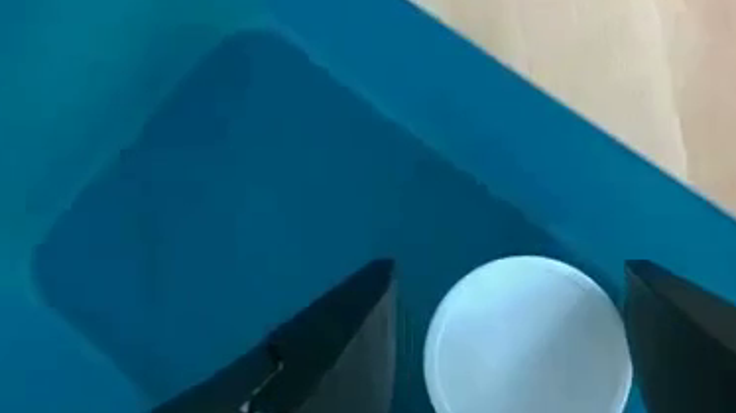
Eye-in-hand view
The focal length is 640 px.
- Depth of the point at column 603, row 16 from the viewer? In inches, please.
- 7.6 in
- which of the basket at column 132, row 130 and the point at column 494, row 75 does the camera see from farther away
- the basket at column 132, row 130
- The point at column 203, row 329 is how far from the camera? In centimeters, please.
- 19.5 cm
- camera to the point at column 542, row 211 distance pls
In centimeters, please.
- 17.9 cm
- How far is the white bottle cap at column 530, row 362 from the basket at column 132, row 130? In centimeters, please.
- 16.3 cm
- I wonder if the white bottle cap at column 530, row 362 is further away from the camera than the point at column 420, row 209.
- no
